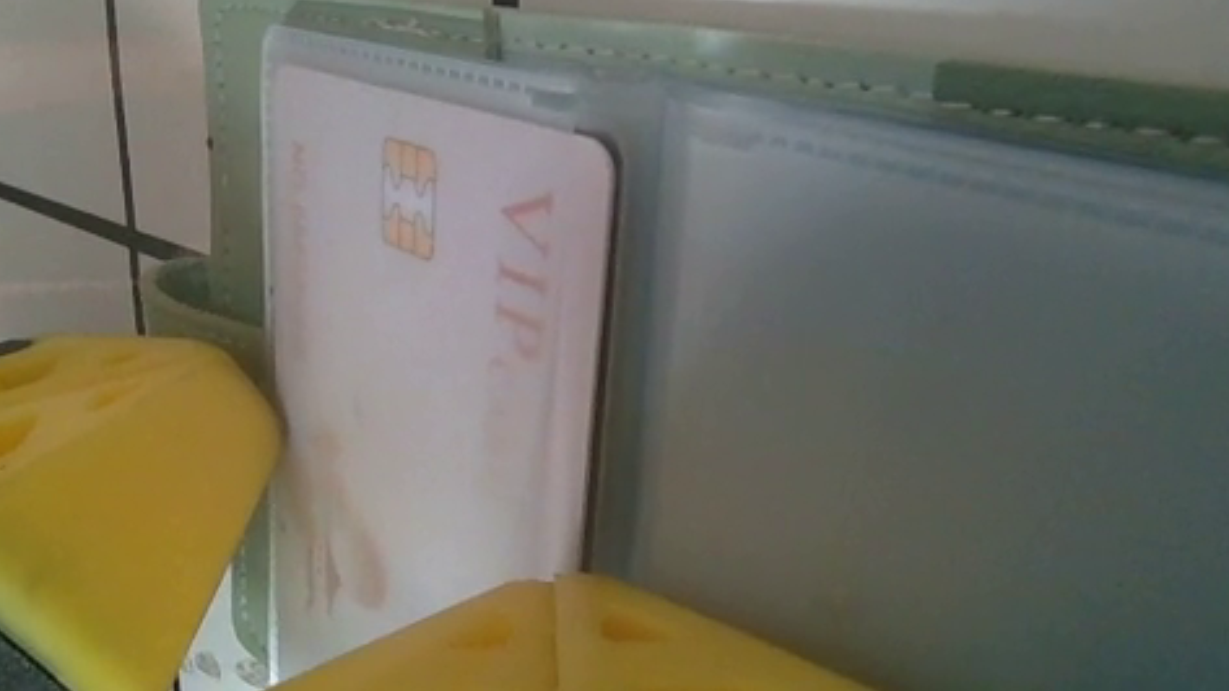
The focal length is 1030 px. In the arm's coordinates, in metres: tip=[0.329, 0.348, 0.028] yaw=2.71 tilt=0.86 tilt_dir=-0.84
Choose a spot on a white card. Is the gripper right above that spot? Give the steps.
White card: pixel (435, 232)
Where the gripper would land: (655, 583)
Offset right in the picture ≈ -0.018 m
Offset up in the picture ≈ 0.036 m
Picture right, in the arm's axes = (cos(yaw), sin(yaw)) = (cos(2.71), sin(2.71)) = (-0.908, 0.418)
Picture up, in the arm's axes = (-sin(yaw), cos(yaw)) = (-0.418, -0.908)
Move = offset right · picture right + offset up · picture up = -0.018 · (-0.908, 0.418) + 0.036 · (-0.418, -0.908) = (0.001, -0.040) m
New position = tip + move = (0.329, 0.348) + (0.001, -0.040) = (0.330, 0.308) m
Distance to move = √(0.001² + (-0.040)²) = 0.040 m
Lined up (within 0.02 m)? 0.040 ≥ 0.02, so no
